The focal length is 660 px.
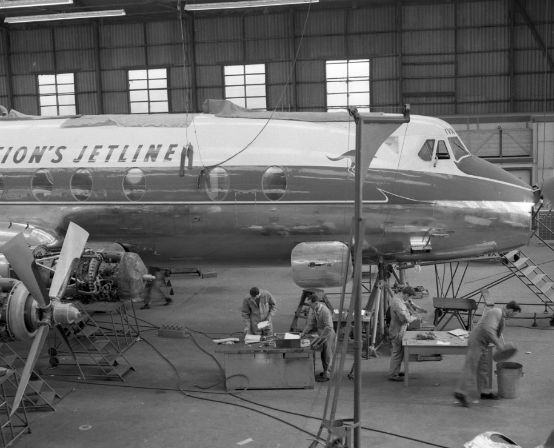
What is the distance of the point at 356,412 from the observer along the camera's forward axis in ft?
27.4

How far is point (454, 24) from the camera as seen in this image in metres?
40.9

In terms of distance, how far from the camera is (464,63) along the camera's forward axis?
4125 centimetres

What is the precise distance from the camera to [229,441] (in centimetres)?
1101

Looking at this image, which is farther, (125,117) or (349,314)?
(125,117)

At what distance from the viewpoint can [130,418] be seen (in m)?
12.2

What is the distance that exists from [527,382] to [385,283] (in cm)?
410

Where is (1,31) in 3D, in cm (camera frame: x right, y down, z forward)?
(-1893, -1320, 4519)

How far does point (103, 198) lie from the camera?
1534cm

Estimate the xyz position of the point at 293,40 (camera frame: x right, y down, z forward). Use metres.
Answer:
(1.04, -11.54, 42.03)

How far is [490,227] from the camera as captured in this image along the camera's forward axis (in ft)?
49.4

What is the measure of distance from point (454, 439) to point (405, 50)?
34144 mm

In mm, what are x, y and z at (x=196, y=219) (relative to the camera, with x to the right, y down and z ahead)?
(-1879, -97, 15238)

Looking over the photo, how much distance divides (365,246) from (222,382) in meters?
4.48

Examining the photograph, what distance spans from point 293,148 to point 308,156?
398 millimetres

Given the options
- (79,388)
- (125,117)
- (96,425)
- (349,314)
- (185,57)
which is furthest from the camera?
(185,57)

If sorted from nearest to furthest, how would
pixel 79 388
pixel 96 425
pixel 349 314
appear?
pixel 349 314 < pixel 96 425 < pixel 79 388

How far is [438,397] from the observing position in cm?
1295

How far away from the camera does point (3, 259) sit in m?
12.2

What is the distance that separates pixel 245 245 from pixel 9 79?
36.1 metres

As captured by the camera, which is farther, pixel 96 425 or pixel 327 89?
pixel 327 89

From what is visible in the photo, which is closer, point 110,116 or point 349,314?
point 349,314

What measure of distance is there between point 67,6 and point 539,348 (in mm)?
38701
